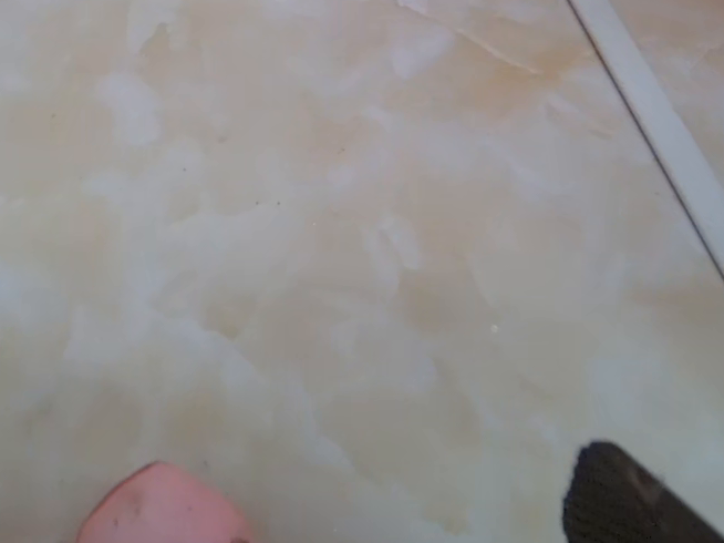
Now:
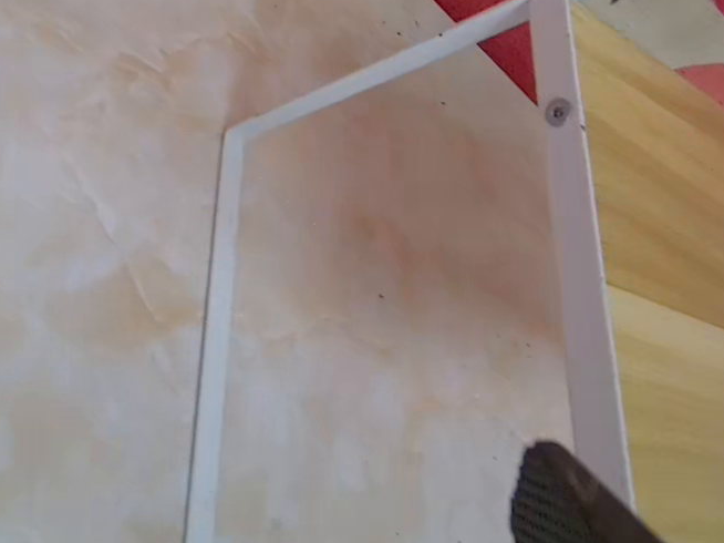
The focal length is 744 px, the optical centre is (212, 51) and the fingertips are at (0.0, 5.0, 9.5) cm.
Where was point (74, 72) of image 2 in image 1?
out of view
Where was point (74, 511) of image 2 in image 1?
[543, 293]
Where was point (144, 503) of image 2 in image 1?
[641, 264]
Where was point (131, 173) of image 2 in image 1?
out of view
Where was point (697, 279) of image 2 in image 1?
out of view
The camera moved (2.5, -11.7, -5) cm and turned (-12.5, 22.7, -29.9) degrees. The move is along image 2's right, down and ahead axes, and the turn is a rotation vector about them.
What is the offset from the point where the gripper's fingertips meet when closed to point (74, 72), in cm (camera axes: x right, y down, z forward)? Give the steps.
In image 1: out of view, so can't triangulate
Estimated depth ≈ 30.0 cm
Right of the camera = (x - centre x) × depth / focal length = (74 - 212) × 30.0 / 744 = -5.6 cm
Down from the camera = (y - centre y) × depth / focal length = (72 - 51) × 30.0 / 744 = 0.8 cm
From the fingertips = (right, down, depth) - fingertips = (-5.6, 0.8, 30.0) - (0.0, 5.0, 9.5) = (-5.6, -4.2, 20.5) cm
Between the fingers? no
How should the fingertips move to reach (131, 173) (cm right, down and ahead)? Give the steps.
In image 1: out of view, so can't triangulate
Estimated depth ≈ 30.2 cm
Right of the camera ≈ -3.3 cm
Down from the camera ≈ 4.6 cm
From the fingertips = (right, down, depth) - fingertips = (-3.3, 4.6, 30.2) - (0.0, 5.0, 9.5) = (-3.3, -0.4, 20.7) cm
Between the fingers? no
